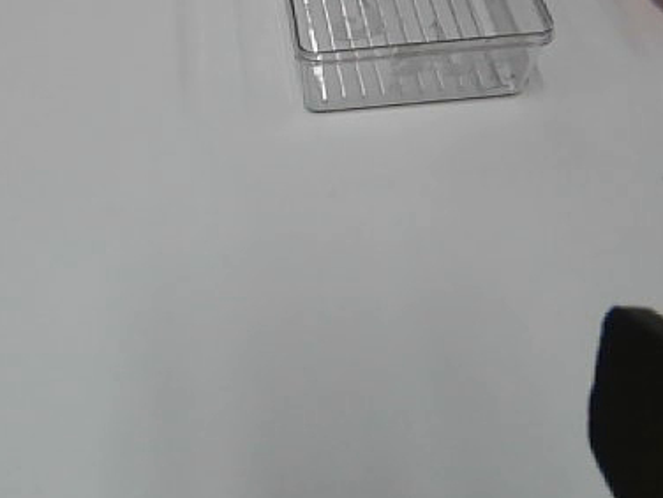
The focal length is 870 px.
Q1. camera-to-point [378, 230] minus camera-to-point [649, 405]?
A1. 32.2 centimeters.

